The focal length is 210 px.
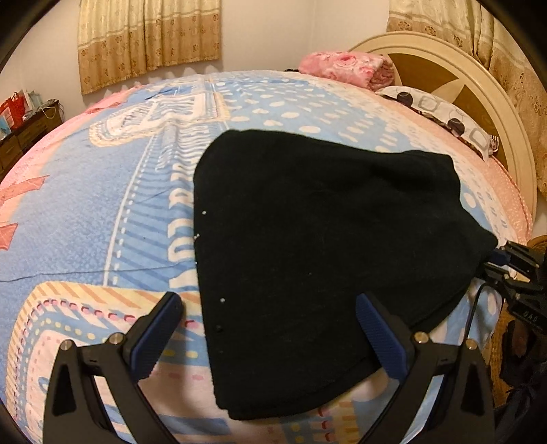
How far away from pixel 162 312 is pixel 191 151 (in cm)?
19.9

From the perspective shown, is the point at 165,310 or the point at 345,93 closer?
the point at 165,310

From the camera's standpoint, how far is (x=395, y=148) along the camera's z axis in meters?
0.271

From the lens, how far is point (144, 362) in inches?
2.40

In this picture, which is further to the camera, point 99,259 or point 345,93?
point 345,93

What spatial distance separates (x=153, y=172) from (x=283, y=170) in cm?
15.2

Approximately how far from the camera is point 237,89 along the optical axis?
479mm

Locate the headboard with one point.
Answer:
(479,89)

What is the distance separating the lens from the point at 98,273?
0.368 feet

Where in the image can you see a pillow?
(444, 116)

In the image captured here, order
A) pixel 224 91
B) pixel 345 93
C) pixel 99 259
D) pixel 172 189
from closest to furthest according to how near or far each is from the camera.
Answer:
pixel 99 259
pixel 172 189
pixel 224 91
pixel 345 93

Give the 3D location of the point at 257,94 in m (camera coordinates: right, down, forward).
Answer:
(-0.024, -0.342, 0.430)

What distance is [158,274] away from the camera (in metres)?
0.120

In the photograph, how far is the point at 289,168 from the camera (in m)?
0.122

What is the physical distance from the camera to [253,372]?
78 mm

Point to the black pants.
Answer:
[325,246]

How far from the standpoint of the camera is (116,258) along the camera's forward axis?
4.82 inches

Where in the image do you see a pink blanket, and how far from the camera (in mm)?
[345, 68], 847 mm

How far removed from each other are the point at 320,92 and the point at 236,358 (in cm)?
69.1

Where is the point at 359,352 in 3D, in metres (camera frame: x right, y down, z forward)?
(0.044, 0.056, 0.080)

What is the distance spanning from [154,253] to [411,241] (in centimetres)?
17.6
